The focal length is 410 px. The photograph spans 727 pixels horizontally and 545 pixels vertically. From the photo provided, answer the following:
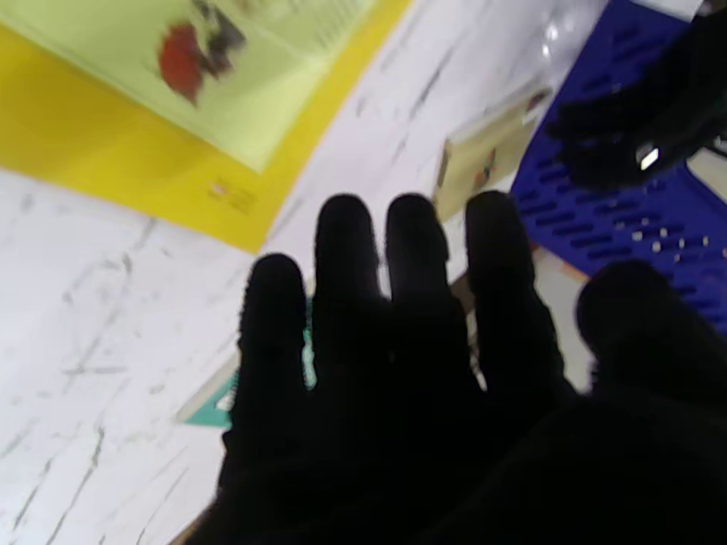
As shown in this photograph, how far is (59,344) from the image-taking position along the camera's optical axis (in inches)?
7.24

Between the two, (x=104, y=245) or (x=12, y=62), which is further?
(x=104, y=245)

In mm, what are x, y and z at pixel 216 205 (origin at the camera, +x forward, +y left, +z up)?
(202, 69, 32)

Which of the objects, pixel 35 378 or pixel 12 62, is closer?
pixel 12 62

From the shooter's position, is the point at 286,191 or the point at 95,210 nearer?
the point at 95,210

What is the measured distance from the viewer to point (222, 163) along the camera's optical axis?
191mm

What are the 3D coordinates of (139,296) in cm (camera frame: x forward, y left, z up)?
(20.2, 10.4, -1.1)

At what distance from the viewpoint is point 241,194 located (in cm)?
21.0

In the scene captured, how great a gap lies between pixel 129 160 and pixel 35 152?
29mm

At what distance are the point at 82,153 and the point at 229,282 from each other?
0.111 metres

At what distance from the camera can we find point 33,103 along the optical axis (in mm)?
127

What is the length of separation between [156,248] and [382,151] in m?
0.159

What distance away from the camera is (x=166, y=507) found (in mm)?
350

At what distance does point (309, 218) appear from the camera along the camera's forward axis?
0.870 feet

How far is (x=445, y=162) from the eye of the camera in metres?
0.357

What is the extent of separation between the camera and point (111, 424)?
0.785 feet

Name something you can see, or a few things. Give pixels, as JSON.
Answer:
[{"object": "holder", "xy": [648, 228]}]

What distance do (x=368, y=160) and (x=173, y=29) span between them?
0.151m
